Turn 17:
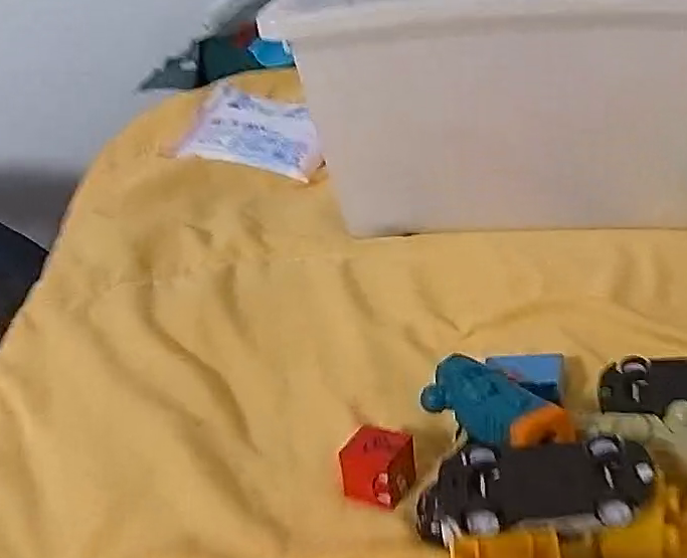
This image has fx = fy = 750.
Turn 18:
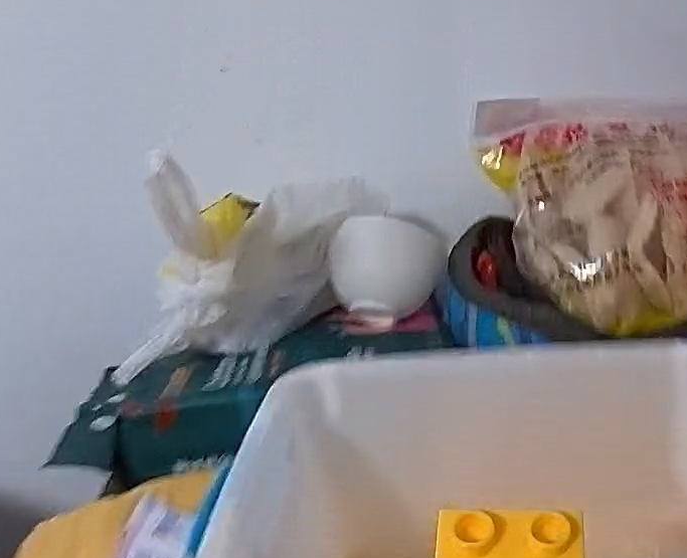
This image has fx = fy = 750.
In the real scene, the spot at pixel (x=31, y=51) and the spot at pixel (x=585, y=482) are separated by 24.3 inches, point to point.
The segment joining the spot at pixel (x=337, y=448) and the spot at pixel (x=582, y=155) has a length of 13.3 inches.
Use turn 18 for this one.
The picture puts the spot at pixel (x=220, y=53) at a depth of 26.1 inches.
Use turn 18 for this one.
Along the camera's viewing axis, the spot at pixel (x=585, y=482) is 16.2 inches out.
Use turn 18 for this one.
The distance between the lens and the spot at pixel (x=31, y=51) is 26.0 inches.
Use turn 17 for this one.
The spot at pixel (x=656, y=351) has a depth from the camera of 11.4 inches.
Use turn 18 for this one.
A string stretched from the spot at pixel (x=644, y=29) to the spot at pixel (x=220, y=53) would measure 15.2 inches.
